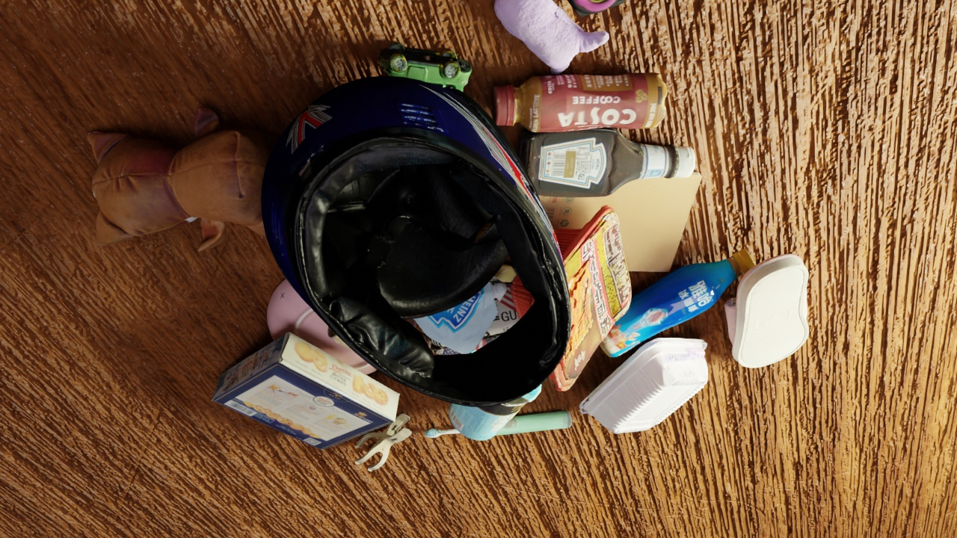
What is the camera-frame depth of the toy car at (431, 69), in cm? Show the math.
Edge pixels: (380, 54), (471, 73)
Actual size parallel to the image plane ≈ 9.2 cm
Size in the image = sqrt((471 - 380)^2 + (73 - 54)^2) = 93 px
Focal length ≈ 690 px
Distance from the camera = focal length * actual size / size in the image = 690 * 9.2 / 93 = 68.3 cm
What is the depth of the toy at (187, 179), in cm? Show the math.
Edge pixels: (92, 179), (262, 179)
Actual size parallel to the image plane ≈ 17.3 cm
Size in the image = 262 - 92 = 170 px
Distance from the camera = focal length * actual size / size in the image = 690 * 17.3 / 170 = 70.2 cm
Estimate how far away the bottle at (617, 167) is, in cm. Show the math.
Edge pixels: (524, 162), (696, 162)
Actual size parallel to the image plane ≈ 19.2 cm
Size in the image = 696 - 524 = 172 px
Distance from the camera = focal length * actual size / size in the image = 690 * 19.2 / 172 = 77.0 cm
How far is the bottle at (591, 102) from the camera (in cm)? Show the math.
Edge pixels: (495, 106), (665, 99)
Actual size parallel to the image plane ≈ 17.6 cm
Size in the image = sqrt((665 - 495)^2 + (106 - 99)^2) = 170 px
Distance from the camera = focal length * actual size / size in the image = 690 * 17.6 / 170 = 71.4 cm
